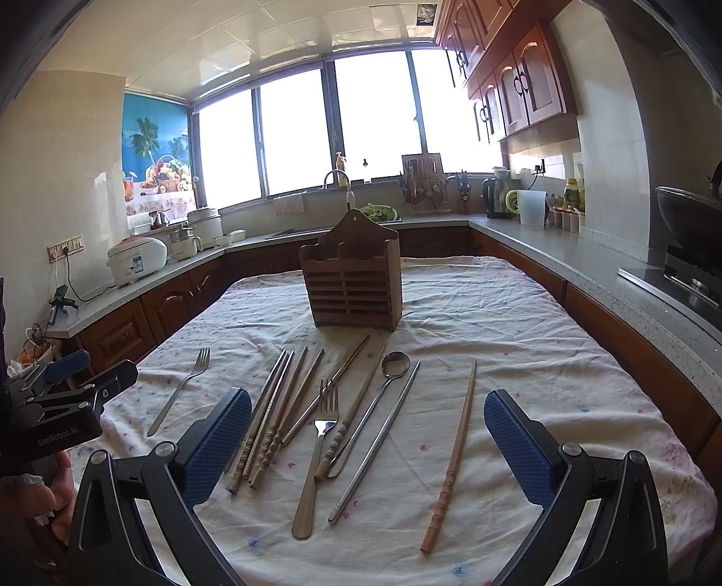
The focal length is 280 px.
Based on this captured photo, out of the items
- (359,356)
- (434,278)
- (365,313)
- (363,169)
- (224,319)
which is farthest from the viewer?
(363,169)

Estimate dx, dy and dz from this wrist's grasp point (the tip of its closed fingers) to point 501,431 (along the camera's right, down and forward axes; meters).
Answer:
(0.048, 0.008, -0.042)

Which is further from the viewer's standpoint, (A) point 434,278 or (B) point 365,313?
(A) point 434,278

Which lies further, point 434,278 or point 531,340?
point 434,278

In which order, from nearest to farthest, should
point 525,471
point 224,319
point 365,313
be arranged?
point 525,471, point 365,313, point 224,319

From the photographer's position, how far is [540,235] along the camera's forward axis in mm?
804

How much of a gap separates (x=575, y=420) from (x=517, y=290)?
35.7 centimetres

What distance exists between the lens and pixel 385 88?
1.669 meters

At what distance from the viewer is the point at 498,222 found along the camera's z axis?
1155 mm

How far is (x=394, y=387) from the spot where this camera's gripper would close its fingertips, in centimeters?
18.2

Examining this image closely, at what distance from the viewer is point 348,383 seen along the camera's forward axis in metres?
0.318

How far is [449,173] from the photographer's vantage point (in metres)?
1.587

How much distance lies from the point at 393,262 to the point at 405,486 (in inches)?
12.19

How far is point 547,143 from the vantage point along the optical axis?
1.105 metres

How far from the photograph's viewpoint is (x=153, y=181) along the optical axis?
149.2 centimetres

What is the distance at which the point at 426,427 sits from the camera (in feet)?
0.783

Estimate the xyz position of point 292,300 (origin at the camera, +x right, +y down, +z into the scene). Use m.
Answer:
(-0.165, -0.019, 0.607)

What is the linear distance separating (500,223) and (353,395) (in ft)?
3.705

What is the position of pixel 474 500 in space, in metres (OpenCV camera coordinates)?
(0.079, 0.140, 0.157)

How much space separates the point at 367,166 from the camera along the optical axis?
186.2 cm

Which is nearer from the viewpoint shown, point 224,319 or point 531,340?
point 531,340

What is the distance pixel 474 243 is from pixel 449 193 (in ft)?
1.856

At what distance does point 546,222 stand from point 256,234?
197.6 centimetres

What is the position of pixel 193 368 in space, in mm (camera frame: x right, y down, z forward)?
(-274, 94, 371)

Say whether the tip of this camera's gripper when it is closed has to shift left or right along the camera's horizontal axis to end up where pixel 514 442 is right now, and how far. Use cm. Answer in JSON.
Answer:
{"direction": "right", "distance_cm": 4.9}

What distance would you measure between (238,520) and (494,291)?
1.801ft

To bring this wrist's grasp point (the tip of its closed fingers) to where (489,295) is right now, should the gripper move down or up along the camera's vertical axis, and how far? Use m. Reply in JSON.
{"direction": "up", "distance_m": 0.064}
